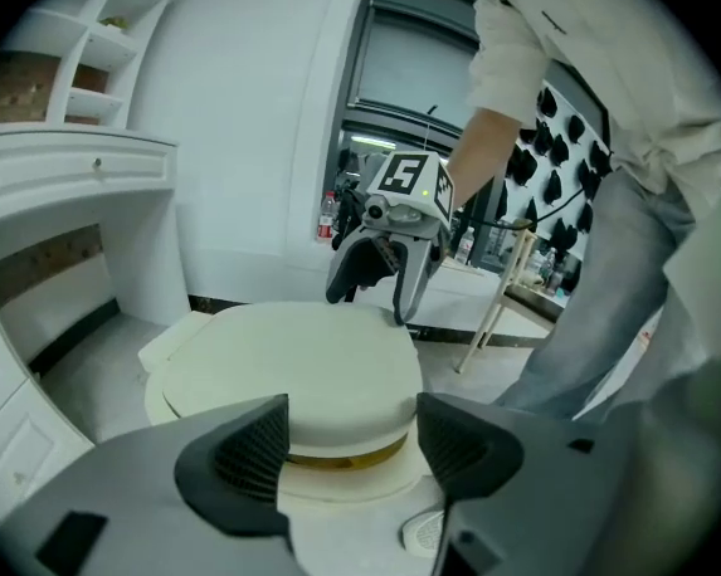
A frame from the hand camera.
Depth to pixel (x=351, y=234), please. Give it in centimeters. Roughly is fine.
25 cm or so.

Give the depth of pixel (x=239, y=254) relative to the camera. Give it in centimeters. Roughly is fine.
That's 71 cm.

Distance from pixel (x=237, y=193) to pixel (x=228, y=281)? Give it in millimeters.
I'd say 382 mm.

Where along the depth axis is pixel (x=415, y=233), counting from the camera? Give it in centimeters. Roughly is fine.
Approximately 20 cm.

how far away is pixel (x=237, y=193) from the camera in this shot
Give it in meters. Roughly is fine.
I'd say 0.62 m.

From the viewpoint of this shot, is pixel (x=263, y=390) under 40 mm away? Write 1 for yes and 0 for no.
0

